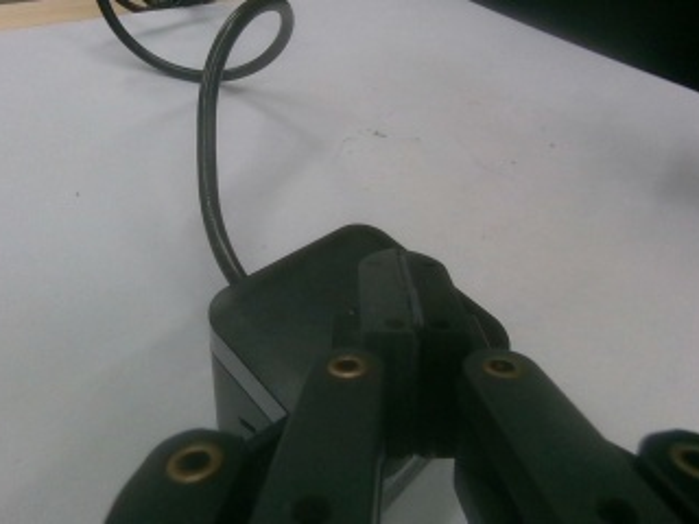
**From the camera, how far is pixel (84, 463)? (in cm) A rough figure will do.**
Looks like 14 cm.

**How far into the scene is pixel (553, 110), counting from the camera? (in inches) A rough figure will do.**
It's 14 in away.

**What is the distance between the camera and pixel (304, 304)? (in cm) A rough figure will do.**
It's roughly 12 cm from the lens.

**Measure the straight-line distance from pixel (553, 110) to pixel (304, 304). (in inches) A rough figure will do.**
Estimated: 13 in.

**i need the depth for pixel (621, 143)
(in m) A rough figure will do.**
The camera is 0.35 m from pixel (621, 143).

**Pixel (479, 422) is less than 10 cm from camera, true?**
Yes.

